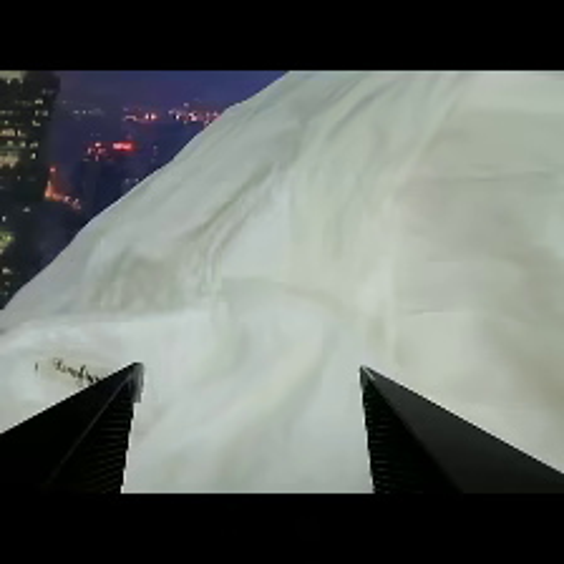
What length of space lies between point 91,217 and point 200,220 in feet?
0.246

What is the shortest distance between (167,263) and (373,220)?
0.111m

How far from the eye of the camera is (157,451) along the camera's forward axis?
320 millimetres

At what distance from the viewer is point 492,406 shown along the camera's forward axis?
0.882 ft

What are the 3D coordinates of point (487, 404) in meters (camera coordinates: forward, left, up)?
(0.270, -0.113, -0.043)

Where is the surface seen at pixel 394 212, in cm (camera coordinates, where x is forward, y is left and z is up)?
(27.5, -7.1, 4.8)

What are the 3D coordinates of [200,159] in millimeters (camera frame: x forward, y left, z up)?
(304, 23, 81)

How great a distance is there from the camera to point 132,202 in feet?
1.058

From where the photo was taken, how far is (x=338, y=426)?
0.954 feet

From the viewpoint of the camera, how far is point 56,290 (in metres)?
0.349

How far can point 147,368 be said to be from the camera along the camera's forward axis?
1.060ft

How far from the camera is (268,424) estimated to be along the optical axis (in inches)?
11.84

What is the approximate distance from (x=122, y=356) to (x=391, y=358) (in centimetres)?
15.0

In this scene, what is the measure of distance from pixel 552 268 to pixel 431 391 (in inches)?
3.03

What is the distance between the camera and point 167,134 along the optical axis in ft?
1.052

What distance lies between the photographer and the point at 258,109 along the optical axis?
0.977 feet

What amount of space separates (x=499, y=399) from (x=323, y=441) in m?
0.086

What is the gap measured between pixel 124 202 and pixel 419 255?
0.163 meters
